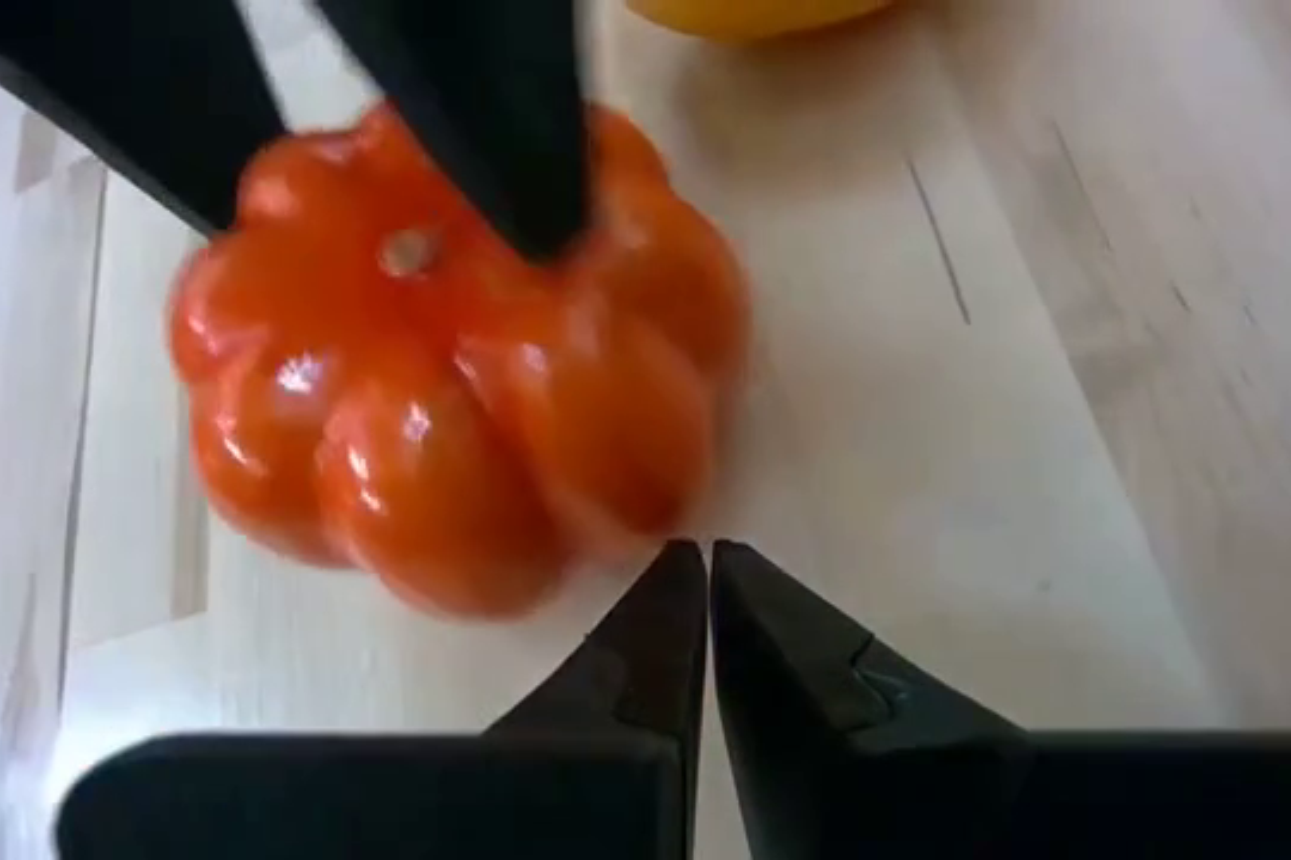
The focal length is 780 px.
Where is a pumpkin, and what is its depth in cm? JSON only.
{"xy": [455, 395], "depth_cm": 8.9}
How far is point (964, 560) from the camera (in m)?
0.117
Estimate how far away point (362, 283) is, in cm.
9.4
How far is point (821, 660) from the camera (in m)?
0.070
